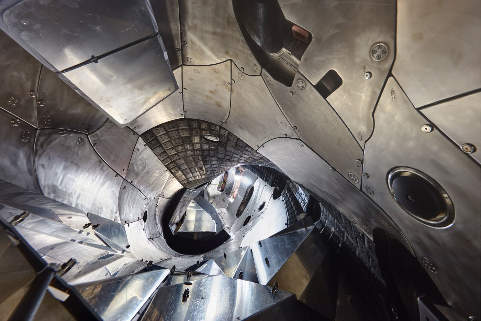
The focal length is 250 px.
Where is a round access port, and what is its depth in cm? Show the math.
Position in the image: (421, 197)
Opposite edges: (390, 171), (452, 222)
Apparent span = sqrt((452 - 390)^2 + (222 - 171)^2) = 80 px
Actual span: about 29.0 cm
Distance from the camera = focal length * actual span / apparent span = 250 * 29.0 / 80 = 90.6 cm
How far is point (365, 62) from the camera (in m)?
0.872
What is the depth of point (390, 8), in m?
0.766
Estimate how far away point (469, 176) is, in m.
0.776
